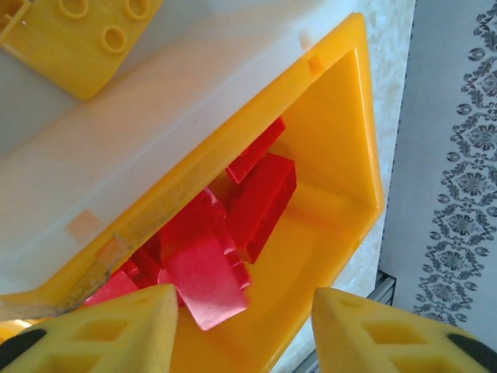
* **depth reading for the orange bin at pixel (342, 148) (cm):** 16.5
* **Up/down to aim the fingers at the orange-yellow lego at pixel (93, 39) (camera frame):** up
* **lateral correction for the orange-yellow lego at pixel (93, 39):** left
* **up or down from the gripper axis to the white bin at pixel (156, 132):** up
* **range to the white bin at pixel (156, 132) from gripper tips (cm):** 5.6
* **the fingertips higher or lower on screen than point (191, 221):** lower
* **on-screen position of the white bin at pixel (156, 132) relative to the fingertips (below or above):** above
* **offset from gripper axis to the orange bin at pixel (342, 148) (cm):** right 5.2, then up 1.9
